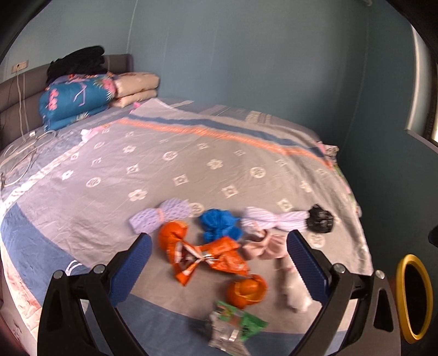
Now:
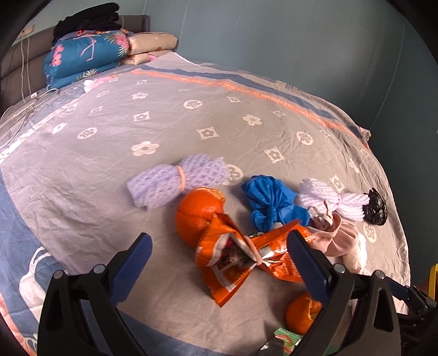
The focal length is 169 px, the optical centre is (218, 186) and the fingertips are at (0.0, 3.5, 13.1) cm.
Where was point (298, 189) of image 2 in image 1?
[240, 215]
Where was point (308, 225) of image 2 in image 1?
[244, 239]
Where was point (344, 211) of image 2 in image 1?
[284, 226]
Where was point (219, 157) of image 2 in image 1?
[185, 200]
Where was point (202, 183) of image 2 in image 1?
[174, 217]
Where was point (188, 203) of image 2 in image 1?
[165, 230]
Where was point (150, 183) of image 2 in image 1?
[143, 219]
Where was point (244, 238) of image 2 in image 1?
[192, 246]
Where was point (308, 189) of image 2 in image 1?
[246, 215]
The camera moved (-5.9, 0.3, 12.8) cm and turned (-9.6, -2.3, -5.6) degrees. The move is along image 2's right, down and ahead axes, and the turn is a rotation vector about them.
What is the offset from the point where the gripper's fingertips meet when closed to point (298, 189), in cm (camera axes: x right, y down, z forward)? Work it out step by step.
In image 1: (240, 215)
Lens distortion: too large to triangulate
Depth by eye ≈ 23.1 cm
Right of the camera ≈ 11.9 cm
Down from the camera ≈ 0.5 cm
Offset = (right, down, depth) − fingertips = (11.9, 0.5, 23.1) − (0.0, 3.5, 13.1) = (11.9, -3.0, 10.0) cm
Between the fingers? no
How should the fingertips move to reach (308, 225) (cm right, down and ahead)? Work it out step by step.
In image 1: (244, 239)
Lens distortion: too large to triangulate
Depth by eye ≈ 19.8 cm
Right of the camera ≈ 11.9 cm
Down from the camera ≈ 5.3 cm
Offset = (right, down, depth) − fingertips = (11.9, 5.3, 19.8) − (0.0, 3.5, 13.1) = (11.9, 1.8, 6.7) cm
Between the fingers? no
